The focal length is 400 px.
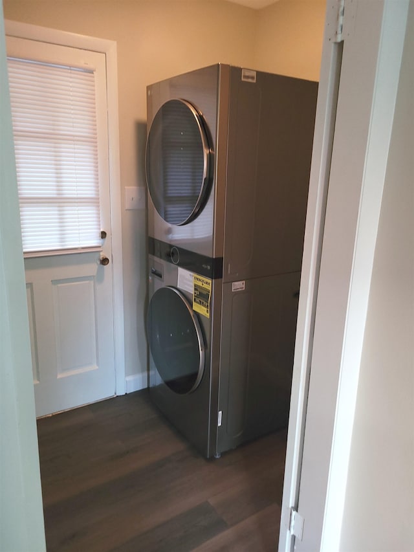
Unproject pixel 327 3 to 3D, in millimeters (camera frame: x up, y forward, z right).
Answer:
(693, 1012, 307)

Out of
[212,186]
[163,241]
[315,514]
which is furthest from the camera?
[163,241]

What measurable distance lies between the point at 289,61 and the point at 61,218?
1.64 m

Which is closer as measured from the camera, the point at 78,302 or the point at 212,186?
the point at 212,186

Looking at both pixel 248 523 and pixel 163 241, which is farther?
pixel 163 241

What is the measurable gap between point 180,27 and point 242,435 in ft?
7.48

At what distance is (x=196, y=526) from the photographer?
5.39 ft

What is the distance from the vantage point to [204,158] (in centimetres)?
164

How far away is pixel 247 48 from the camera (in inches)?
102

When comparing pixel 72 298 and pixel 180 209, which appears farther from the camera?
pixel 72 298

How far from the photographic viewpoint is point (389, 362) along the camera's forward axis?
1047 mm

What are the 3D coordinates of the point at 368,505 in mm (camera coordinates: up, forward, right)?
(-672, 1163, 472)

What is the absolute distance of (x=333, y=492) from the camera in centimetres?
120

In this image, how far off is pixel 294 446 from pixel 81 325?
4.89 feet

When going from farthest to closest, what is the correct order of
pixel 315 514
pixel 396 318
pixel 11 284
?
pixel 315 514
pixel 396 318
pixel 11 284

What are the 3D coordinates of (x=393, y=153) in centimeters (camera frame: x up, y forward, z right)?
(30, 98, 46)

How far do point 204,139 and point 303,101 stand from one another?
0.54m

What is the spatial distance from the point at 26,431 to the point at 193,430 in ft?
4.78

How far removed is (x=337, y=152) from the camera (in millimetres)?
1012

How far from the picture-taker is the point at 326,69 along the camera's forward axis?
40.1 inches

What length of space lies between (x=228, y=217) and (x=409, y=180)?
2.78 ft

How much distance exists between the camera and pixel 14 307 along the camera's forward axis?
2.18 feet

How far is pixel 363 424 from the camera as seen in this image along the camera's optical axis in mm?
1140
